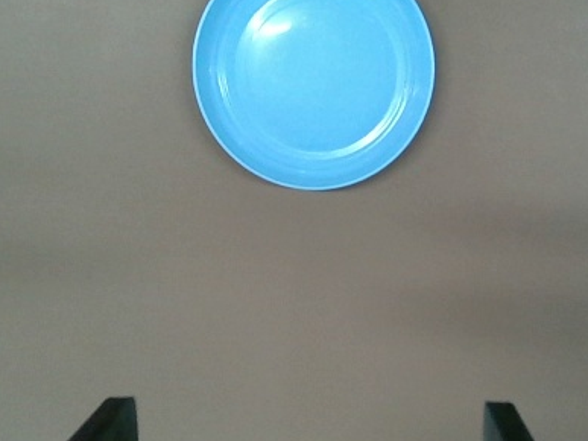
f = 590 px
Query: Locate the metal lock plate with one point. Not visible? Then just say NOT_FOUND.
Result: NOT_FOUND
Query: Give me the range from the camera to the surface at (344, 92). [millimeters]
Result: 497 mm
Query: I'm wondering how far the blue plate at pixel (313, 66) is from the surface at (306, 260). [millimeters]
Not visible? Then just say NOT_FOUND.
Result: 174 mm
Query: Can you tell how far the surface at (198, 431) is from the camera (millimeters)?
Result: 595 mm
